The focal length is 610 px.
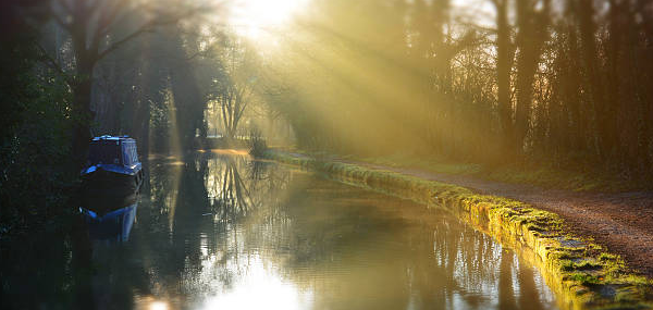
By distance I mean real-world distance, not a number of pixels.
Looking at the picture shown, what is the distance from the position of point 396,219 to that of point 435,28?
558 inches

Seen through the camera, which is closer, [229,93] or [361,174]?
[361,174]

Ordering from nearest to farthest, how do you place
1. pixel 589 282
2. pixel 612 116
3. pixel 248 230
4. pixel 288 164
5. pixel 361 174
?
1. pixel 589 282
2. pixel 248 230
3. pixel 612 116
4. pixel 361 174
5. pixel 288 164

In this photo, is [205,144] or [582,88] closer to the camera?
[582,88]

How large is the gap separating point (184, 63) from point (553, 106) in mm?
18550

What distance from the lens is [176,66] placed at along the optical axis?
31.6 m

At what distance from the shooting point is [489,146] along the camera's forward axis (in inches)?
848

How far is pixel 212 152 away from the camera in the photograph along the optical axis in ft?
190

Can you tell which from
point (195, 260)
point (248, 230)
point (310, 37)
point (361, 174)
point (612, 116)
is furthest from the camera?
point (310, 37)

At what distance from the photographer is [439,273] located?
8138 millimetres

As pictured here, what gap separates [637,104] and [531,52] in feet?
15.7

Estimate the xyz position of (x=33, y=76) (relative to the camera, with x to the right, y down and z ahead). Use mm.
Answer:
(-6366, -1701, 13222)

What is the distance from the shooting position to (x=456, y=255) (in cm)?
936

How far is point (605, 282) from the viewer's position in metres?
6.54

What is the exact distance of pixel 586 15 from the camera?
16.7 m

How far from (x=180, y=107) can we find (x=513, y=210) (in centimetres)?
4929

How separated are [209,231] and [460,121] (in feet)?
52.4

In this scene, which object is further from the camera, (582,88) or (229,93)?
(229,93)

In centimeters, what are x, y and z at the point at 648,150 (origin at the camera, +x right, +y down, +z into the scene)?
(800, -11, 1516)

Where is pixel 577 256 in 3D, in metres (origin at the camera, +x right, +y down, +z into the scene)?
(3.23, 1.30, 7.85)

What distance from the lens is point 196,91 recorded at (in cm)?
5476

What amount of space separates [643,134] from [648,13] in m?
3.06

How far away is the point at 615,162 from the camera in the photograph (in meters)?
16.2
